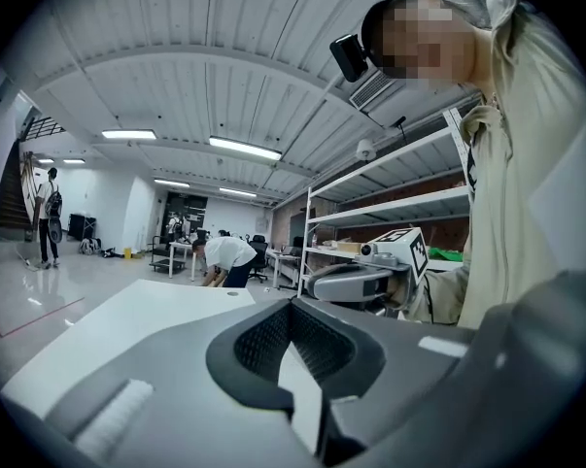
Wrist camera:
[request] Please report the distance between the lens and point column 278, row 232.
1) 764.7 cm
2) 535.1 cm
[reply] 2
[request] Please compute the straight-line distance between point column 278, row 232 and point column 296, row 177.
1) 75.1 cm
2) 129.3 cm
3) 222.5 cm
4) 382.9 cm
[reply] 3
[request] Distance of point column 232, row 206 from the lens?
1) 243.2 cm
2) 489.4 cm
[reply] 2
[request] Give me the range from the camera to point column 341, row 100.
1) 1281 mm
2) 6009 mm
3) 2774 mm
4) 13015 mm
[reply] 1
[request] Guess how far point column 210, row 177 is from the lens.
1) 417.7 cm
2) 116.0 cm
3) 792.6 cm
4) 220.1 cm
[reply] 1
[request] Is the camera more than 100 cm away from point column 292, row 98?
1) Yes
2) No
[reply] 1
